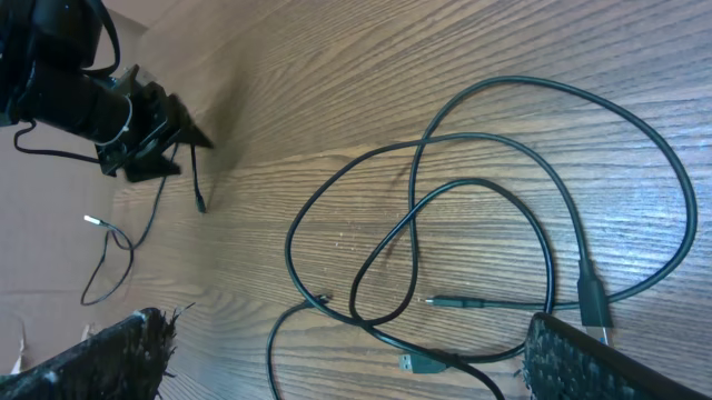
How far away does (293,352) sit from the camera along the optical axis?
36.3 cm

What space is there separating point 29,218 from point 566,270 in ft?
2.999

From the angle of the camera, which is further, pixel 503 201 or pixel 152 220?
pixel 152 220

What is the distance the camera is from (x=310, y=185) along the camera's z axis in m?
0.382

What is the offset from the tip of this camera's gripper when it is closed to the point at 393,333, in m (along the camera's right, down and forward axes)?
(0.033, 0.075, 0.196)

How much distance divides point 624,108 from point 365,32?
0.239 meters

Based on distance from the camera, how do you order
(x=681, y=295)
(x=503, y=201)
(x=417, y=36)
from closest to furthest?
(x=681, y=295) → (x=503, y=201) → (x=417, y=36)

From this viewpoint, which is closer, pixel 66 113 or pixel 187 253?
pixel 66 113

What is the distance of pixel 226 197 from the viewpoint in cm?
48.8

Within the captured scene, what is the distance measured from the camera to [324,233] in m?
0.358

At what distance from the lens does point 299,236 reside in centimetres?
38.1

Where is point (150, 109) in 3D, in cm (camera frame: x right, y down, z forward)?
(-21.7, -9.6, 38.6)

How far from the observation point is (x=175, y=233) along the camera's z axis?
1.889 ft

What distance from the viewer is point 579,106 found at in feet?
0.746

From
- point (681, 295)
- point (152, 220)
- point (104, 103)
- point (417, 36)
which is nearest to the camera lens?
point (681, 295)

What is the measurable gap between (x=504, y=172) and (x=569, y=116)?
0.173 feet

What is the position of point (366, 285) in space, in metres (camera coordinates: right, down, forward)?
(0.012, 0.076, 0.316)

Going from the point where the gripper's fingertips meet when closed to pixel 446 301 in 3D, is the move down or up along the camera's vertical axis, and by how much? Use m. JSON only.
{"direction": "down", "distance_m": 0.038}

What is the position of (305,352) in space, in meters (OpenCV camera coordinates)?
(-0.046, 0.151, 0.352)

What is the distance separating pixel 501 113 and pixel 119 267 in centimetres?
76.6

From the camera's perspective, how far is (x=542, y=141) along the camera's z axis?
23.9cm

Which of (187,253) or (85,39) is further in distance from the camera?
(187,253)

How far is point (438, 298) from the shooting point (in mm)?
263

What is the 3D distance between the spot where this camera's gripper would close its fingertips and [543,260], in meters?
0.180

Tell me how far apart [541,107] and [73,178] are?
89.6cm

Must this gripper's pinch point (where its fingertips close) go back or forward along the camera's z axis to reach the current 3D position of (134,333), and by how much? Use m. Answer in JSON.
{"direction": "back", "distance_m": 0.017}

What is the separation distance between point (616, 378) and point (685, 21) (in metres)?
0.233
